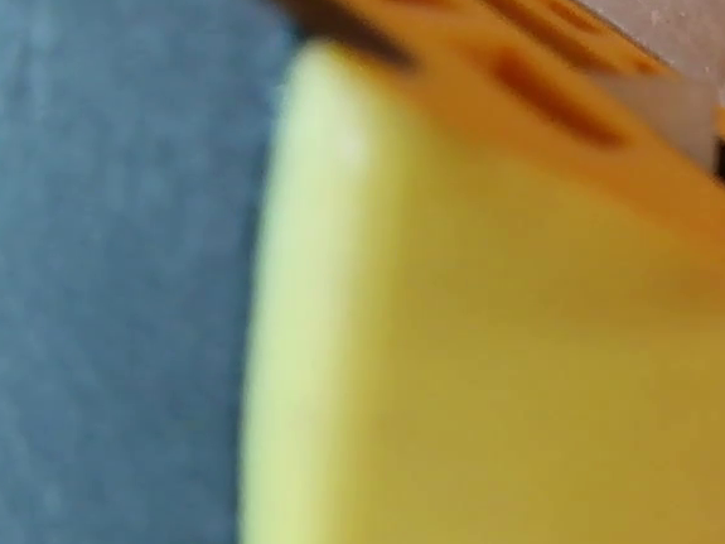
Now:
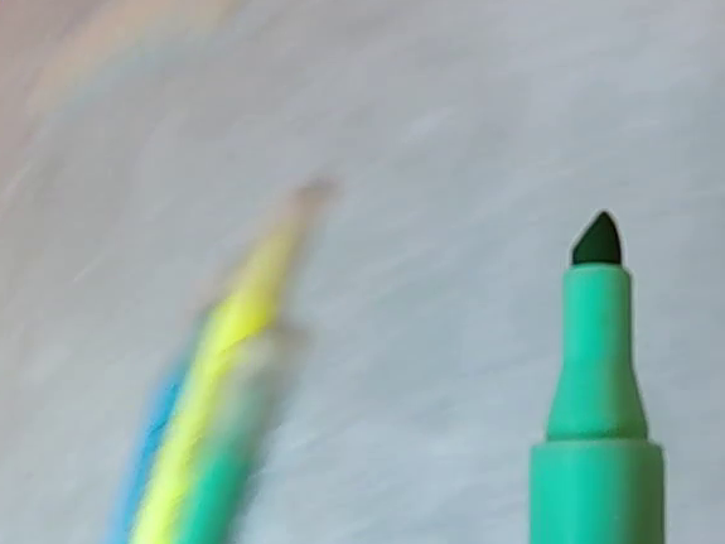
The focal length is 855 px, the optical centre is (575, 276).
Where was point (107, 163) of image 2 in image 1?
hidden
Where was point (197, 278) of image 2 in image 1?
hidden
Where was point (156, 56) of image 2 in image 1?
hidden
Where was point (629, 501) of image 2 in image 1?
moved
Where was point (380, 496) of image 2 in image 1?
out of view
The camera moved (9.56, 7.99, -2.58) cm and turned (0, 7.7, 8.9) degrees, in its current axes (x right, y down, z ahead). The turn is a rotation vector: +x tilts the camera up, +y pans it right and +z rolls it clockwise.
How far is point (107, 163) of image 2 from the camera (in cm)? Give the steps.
In image 1: hidden, so can't triangulate
Depth ≈ 31.7 cm
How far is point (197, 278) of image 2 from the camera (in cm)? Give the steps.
In image 1: hidden, so can't triangulate
Depth ≈ 26.9 cm
